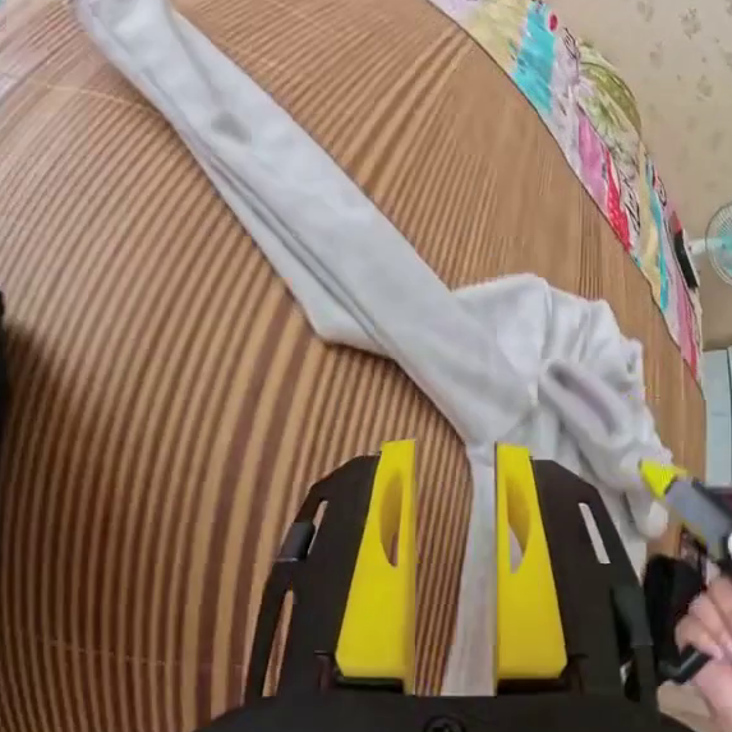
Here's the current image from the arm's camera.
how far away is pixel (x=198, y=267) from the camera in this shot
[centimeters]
20.9 cm.
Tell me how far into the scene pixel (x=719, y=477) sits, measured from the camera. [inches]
50.1 in.
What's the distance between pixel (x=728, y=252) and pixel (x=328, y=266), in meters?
1.506 m.
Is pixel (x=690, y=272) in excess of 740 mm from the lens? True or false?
True.
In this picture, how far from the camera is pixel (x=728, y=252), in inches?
34.0 in.
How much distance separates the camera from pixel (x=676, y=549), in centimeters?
56.9 cm.
